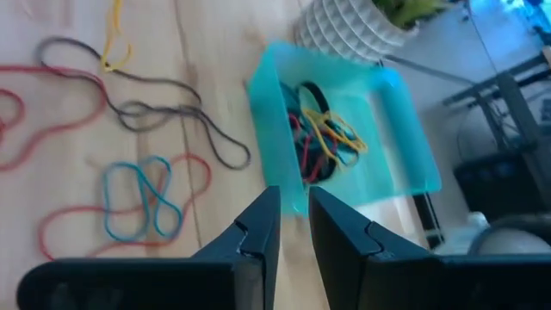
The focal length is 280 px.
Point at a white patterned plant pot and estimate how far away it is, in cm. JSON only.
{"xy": [343, 27], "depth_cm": 35.3}
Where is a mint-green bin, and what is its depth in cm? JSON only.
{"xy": [394, 171], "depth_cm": 44.5}
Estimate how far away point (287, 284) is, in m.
0.285
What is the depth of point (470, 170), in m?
2.332
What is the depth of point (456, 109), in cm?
287.9
